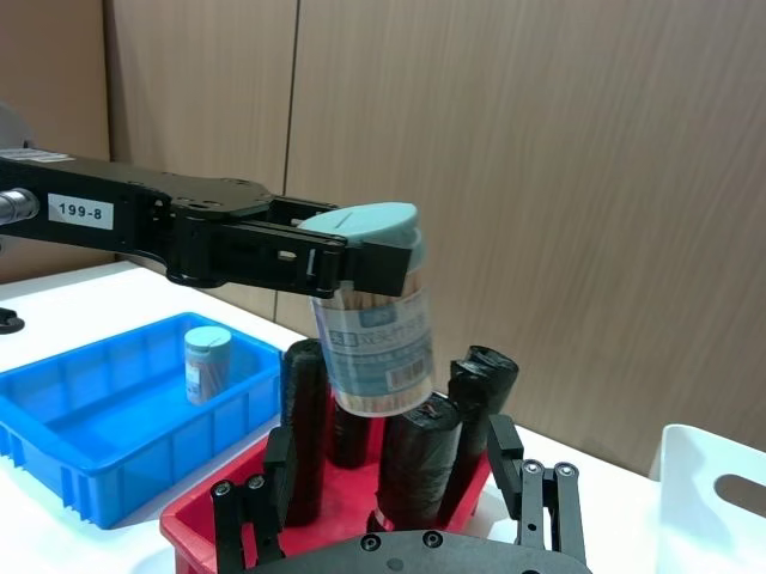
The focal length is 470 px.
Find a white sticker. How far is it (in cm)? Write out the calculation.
Pixel: (83, 212)
Opposite edges: (48, 207), (112, 216)
Span in the image = sqrt((112 - 48)^2 + (216 - 207)^2) = 65 px
Real span: about 2.0 cm
Depth = focal length * real span / span in the image = 470 * 2.0 / 65 = 14.5 cm
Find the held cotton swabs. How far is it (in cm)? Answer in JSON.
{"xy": [365, 300], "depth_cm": 17.5}
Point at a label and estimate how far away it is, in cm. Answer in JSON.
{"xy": [381, 352], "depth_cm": 18.4}
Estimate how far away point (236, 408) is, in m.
0.471
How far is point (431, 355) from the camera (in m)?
0.205
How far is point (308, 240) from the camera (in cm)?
14.6
